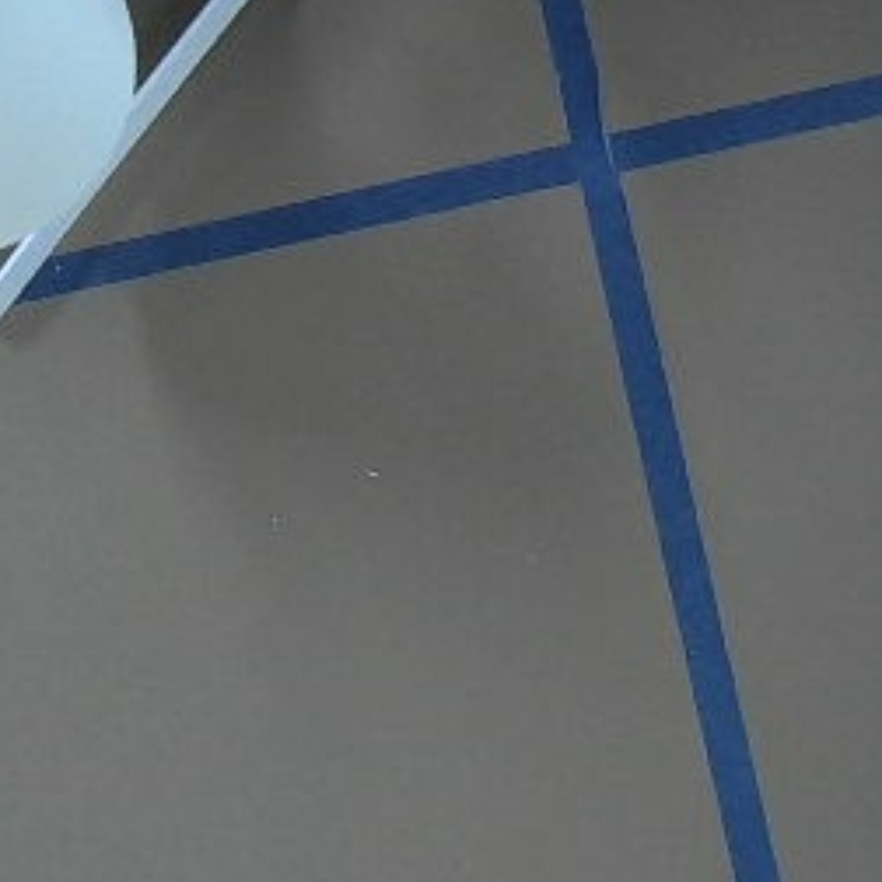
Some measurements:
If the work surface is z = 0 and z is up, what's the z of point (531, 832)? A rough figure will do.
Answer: 0 mm
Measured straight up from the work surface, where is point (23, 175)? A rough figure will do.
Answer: 99 mm
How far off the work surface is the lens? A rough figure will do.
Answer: 383 mm
